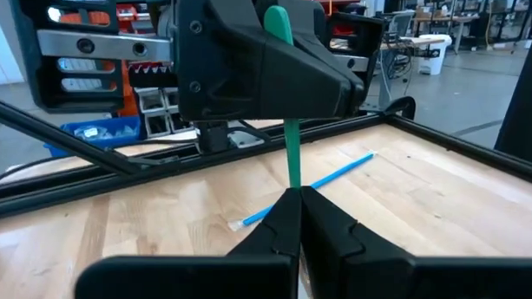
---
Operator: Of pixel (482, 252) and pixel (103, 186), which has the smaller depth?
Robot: Pixel (482, 252).
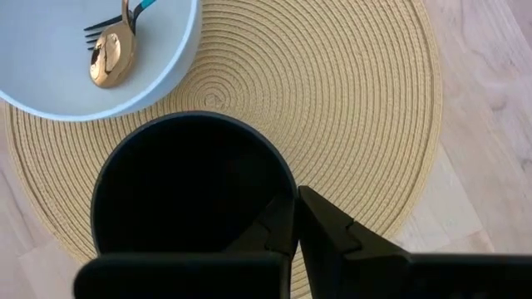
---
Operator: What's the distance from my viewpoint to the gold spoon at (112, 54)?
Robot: 19.8 centimetres.
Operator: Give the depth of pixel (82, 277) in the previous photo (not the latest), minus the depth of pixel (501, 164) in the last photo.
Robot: -17.5 centimetres.
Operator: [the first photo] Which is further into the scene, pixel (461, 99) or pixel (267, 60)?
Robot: Pixel (461, 99).
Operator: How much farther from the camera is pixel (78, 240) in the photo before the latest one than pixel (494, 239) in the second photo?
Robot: 12.0 centimetres.
